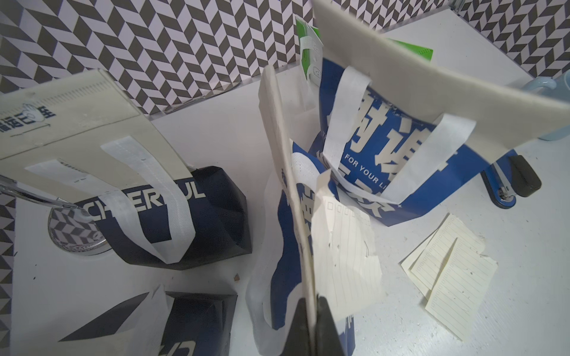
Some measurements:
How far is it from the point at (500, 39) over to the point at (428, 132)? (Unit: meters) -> The distance of the point at (500, 39) from the point at (428, 132) is about 0.665 m.
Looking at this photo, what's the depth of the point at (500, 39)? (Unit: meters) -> In this image, the depth of the point at (500, 39) is roughly 0.556 m.
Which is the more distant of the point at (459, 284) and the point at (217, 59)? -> Between the point at (459, 284) and the point at (217, 59), the object deeper in the scene is the point at (217, 59).
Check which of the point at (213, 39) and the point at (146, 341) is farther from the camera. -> Comparing how far the point at (213, 39) and the point at (146, 341) are from the camera, the farther is the point at (213, 39).
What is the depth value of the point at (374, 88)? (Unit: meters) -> The camera depth at the point at (374, 88) is 0.187 m.
